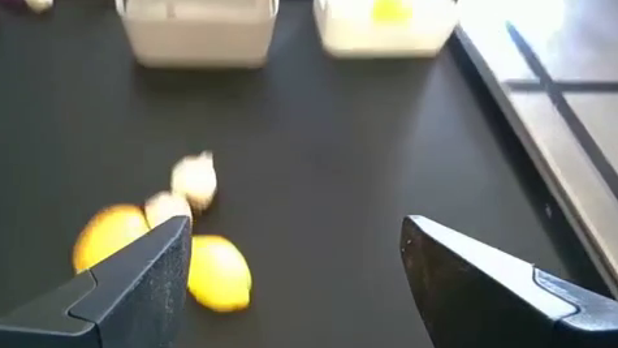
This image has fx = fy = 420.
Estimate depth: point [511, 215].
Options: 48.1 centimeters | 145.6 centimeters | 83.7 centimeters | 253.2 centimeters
48.1 centimeters

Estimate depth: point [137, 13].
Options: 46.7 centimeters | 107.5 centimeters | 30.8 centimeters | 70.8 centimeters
46.7 centimeters

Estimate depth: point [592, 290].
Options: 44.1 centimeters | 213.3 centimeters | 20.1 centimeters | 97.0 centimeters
44.1 centimeters

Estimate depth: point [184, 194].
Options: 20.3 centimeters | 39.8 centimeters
39.8 centimeters

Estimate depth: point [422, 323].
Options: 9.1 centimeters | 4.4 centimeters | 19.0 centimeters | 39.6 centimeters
39.6 centimeters

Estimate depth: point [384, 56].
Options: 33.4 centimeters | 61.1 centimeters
61.1 centimeters

